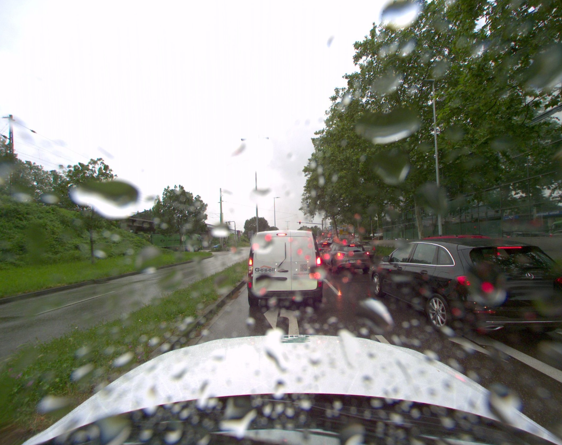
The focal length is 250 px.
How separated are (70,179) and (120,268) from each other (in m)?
6.73

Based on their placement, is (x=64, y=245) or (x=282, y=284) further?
(x=64, y=245)

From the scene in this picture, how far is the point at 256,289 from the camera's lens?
548cm

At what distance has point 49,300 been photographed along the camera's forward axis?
34.4 ft

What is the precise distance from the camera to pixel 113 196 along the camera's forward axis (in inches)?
760

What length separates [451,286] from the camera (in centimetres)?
379

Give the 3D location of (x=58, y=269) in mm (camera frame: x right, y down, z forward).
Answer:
(-13428, 2823, 15422)

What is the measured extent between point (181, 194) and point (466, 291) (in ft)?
107

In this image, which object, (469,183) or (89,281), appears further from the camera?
(469,183)

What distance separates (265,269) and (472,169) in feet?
51.5

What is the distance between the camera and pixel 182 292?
7.16m

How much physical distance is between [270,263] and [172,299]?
7.61 ft

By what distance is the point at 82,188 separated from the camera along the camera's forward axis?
16504mm

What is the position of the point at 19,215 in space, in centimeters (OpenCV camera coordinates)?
(-2187, -47, 2176)

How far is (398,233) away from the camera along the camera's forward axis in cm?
4215

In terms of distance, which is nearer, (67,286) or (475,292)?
(475,292)

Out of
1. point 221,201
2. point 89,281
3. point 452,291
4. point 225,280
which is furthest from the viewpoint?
point 221,201

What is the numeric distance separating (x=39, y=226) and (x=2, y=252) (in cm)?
913

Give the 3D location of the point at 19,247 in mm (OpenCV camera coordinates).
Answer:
(-17860, 1741, 17595)

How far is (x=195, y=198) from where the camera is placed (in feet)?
111

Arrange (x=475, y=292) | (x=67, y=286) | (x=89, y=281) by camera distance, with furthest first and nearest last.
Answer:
(x=89, y=281) > (x=67, y=286) > (x=475, y=292)

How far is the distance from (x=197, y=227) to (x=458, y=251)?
3063 cm

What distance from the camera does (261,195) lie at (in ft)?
18.8
